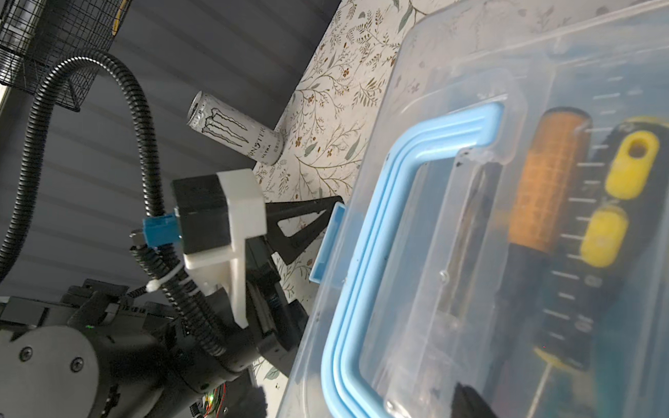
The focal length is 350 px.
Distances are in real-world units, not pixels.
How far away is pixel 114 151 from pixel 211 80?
0.666 feet

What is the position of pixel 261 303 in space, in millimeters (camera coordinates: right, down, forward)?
(-48, 60, 237)

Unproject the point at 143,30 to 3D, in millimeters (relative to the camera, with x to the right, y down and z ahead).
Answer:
(-300, -266, 574)

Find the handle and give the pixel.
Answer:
(365,238)

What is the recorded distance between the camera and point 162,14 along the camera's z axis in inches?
22.56

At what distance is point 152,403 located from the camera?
22.3 centimetres

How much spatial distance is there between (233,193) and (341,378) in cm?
10.3

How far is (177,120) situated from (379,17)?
1.287 feet

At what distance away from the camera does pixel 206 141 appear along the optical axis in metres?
0.679

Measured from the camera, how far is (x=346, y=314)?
0.530 ft

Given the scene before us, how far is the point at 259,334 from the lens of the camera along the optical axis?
0.225 metres

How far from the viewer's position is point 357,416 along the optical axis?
13.7 cm

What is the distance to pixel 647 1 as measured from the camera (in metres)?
0.103

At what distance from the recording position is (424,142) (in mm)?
148

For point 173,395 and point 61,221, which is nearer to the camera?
point 173,395

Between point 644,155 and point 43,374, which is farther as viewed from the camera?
point 43,374

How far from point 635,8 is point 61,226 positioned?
803mm

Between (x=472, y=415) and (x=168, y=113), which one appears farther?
(x=168, y=113)
